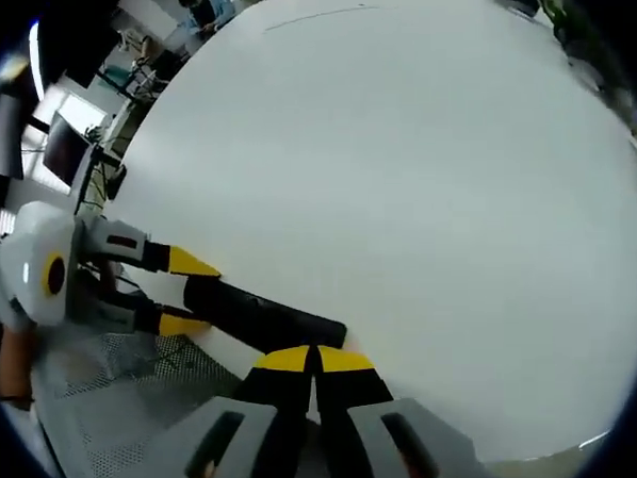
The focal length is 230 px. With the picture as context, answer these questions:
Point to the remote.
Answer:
(258,312)

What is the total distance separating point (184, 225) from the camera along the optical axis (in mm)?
228

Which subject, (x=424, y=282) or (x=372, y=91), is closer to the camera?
(x=424, y=282)

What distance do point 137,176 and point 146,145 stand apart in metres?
0.098

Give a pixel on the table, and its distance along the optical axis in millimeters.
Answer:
(402, 181), 147 millimeters

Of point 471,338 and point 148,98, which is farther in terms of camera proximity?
point 148,98

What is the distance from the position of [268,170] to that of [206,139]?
144 millimetres

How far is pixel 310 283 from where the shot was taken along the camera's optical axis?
0.155 metres

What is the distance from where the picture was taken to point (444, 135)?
141 millimetres

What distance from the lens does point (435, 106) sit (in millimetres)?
148

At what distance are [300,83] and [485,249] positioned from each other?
24.5cm

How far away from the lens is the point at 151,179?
12.11 inches

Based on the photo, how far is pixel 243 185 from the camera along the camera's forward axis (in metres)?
0.204

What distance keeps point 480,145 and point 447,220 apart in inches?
2.86

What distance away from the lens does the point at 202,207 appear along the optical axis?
0.221 meters

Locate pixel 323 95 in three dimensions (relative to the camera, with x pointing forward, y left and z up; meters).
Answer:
(0.196, -0.005, 0.147)

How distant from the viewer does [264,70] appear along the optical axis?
0.255m

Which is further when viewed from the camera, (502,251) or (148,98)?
(148,98)

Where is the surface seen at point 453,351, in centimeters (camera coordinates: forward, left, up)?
(10.8, -8.4, -6.9)
